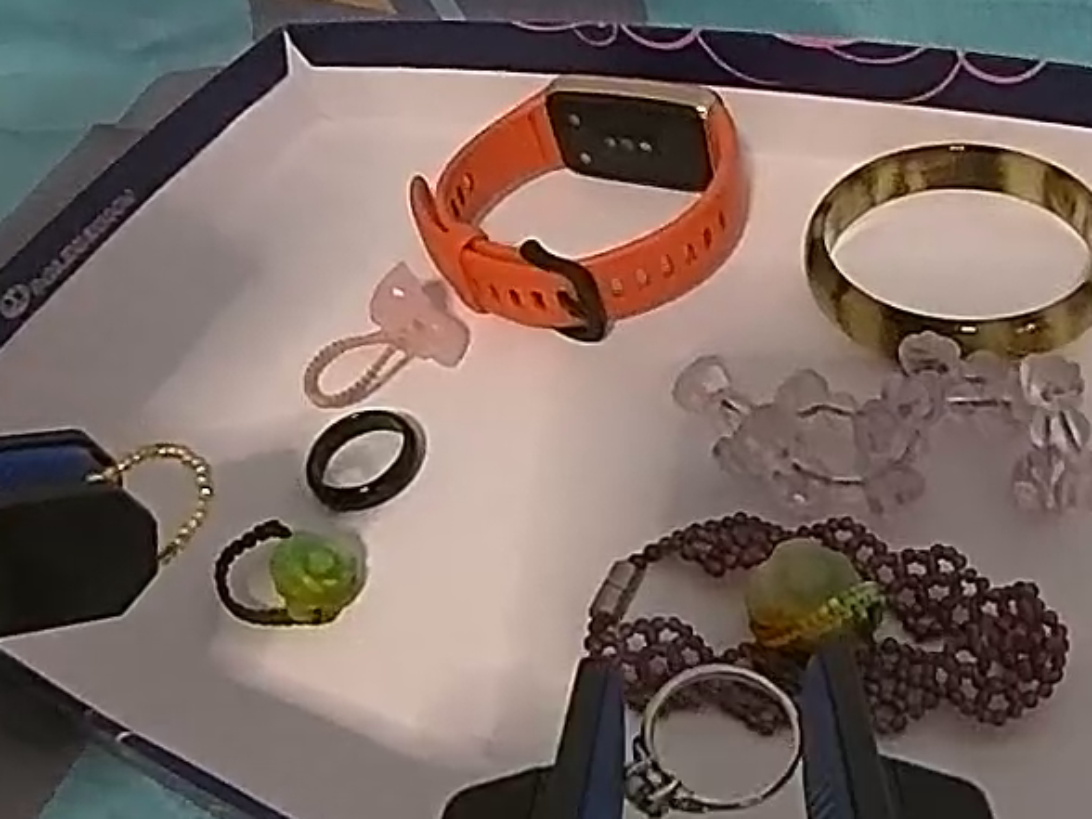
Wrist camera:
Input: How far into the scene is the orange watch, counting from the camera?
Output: 24.2 centimeters, roughly.
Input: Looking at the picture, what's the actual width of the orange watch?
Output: Maybe 6.7 centimeters.
